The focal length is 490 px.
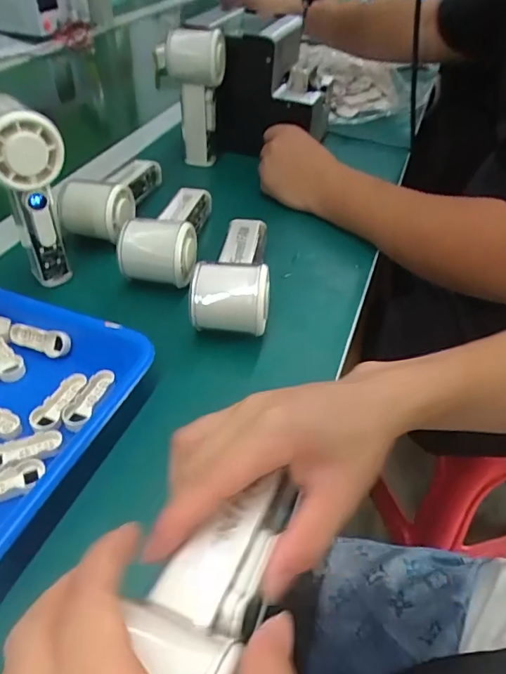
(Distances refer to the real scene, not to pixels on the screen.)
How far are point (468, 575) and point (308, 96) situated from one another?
0.556 meters

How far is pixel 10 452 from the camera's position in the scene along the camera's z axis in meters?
0.314

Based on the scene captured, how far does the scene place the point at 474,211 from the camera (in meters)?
0.437

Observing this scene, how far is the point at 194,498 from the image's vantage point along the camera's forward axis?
8.62 inches

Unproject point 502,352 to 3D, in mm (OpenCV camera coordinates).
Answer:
(162, 10, 316)

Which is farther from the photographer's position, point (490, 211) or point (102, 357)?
point (490, 211)

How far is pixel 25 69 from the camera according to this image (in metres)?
1.083

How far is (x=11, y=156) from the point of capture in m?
0.353

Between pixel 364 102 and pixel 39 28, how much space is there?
0.807m

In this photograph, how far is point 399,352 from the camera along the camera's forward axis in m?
0.729

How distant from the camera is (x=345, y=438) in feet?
0.788

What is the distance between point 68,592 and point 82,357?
0.798 feet

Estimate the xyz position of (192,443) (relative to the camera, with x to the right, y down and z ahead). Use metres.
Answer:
(-0.031, 0.055, 0.253)

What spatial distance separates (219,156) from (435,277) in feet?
1.100

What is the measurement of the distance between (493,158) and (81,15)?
101.0 cm

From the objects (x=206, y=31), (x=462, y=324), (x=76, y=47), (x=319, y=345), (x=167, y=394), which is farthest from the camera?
(x=76, y=47)

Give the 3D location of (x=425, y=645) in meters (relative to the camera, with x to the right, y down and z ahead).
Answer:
(0.140, 0.250, 0.396)

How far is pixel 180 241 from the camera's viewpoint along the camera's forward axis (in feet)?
1.386

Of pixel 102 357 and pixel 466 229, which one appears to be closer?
pixel 102 357

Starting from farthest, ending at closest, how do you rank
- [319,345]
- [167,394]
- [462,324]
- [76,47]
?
[76,47]
[462,324]
[319,345]
[167,394]

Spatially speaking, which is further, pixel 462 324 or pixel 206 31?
pixel 462 324

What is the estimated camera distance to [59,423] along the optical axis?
1.073ft

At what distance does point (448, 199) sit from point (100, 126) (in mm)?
1193
